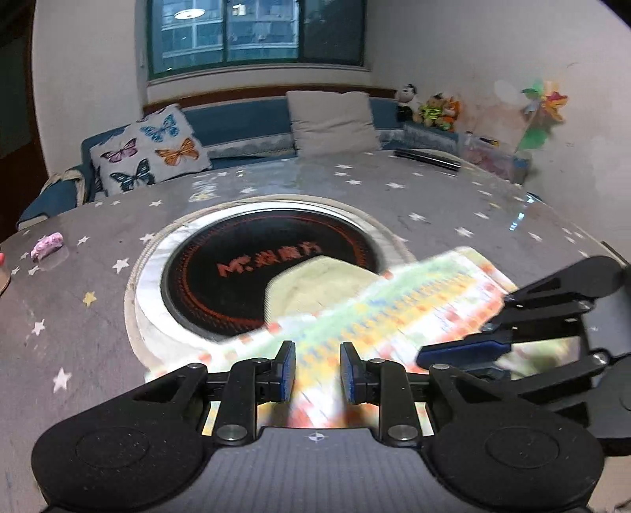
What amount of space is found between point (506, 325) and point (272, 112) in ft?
6.209

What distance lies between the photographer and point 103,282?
263 millimetres

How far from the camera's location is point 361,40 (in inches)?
86.99

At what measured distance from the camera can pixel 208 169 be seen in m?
1.480

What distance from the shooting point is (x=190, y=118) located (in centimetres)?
145.1

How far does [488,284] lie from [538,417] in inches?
8.80

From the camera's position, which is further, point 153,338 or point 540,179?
point 540,179

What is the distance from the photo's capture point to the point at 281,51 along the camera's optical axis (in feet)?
6.813

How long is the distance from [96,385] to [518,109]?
2036 mm

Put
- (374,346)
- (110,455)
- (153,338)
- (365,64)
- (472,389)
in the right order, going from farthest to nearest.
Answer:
(365,64), (153,338), (374,346), (472,389), (110,455)

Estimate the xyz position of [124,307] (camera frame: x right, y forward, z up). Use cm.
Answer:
(-18.7, 23.5, -3.0)

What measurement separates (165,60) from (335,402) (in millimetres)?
2786

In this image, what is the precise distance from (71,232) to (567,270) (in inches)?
24.18

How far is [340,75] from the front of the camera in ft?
7.432

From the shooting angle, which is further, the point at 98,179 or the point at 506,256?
the point at 98,179

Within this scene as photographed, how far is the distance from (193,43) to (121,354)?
272.2 cm

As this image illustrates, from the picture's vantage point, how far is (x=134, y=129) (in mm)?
1238

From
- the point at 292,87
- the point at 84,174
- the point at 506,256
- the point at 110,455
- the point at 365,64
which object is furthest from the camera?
the point at 365,64

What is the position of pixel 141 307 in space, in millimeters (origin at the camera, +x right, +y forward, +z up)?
(-167, 239, -29)

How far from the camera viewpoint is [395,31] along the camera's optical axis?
6.009ft

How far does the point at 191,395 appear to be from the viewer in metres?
0.073

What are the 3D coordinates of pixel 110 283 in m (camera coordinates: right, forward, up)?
(-0.228, 0.262, -0.007)
